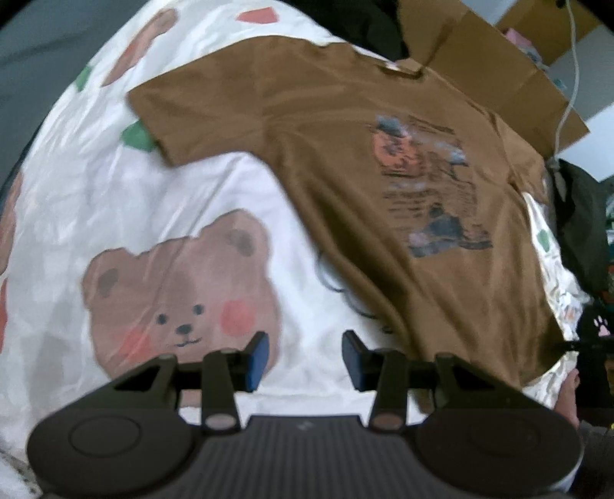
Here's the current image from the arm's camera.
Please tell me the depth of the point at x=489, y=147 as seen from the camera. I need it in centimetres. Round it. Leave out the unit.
47
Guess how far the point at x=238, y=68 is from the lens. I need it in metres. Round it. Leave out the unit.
0.31
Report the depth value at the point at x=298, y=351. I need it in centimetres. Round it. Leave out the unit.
29
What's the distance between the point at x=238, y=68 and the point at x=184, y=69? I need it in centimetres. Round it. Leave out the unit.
8
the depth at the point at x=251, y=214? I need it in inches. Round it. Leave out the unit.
12
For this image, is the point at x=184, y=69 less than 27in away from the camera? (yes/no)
Yes.
